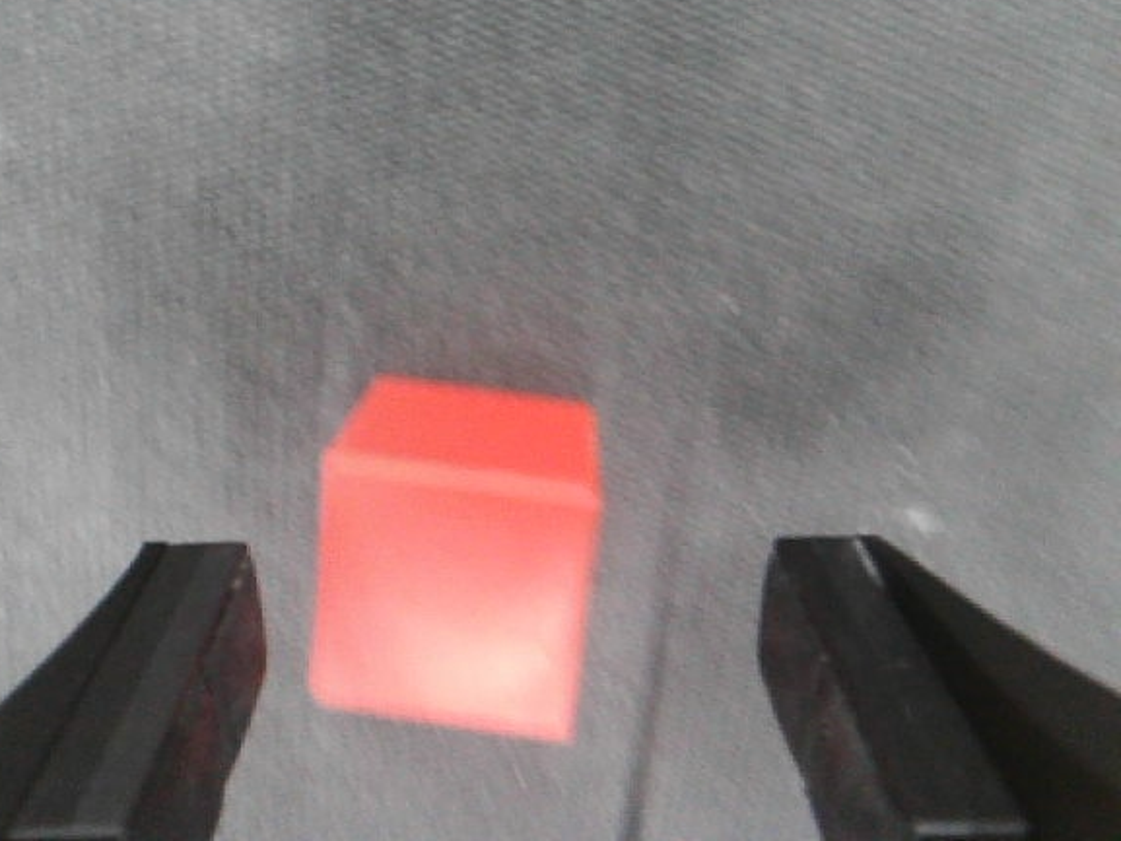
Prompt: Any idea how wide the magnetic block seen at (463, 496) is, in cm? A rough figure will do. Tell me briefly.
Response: To grasp the magnetic block seen at (463, 496), the gripper must open about 3 cm.

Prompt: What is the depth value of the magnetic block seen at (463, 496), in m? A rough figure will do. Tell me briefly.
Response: From the lens, the magnetic block seen at (463, 496) is about 0.11 m away.

